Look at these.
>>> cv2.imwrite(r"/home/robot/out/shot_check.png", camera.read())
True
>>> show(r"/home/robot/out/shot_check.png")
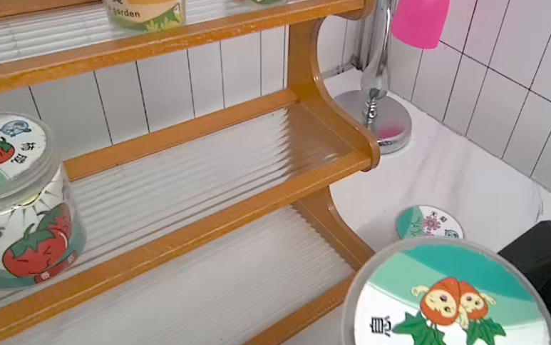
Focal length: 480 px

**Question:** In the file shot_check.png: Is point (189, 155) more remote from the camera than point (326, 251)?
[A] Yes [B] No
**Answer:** [B] No

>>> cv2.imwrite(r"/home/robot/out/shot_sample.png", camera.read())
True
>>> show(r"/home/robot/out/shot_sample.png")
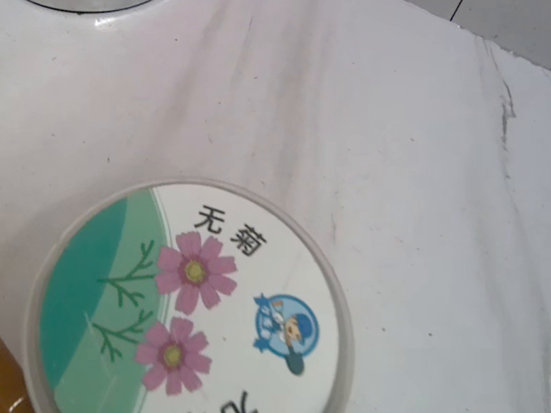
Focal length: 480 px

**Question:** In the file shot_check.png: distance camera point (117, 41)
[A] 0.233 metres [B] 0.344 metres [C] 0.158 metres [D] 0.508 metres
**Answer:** [B] 0.344 metres

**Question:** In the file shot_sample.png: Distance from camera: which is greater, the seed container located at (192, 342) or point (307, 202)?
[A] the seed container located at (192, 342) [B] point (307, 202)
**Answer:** [B] point (307, 202)

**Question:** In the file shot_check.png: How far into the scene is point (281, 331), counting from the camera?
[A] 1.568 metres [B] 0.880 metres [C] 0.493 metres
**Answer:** [C] 0.493 metres

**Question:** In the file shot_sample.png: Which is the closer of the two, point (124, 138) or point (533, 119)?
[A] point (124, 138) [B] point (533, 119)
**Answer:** [A] point (124, 138)

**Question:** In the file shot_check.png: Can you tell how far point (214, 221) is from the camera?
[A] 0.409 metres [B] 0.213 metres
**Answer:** [A] 0.409 metres

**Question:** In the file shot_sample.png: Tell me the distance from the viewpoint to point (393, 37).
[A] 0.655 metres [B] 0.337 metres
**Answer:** [B] 0.337 metres

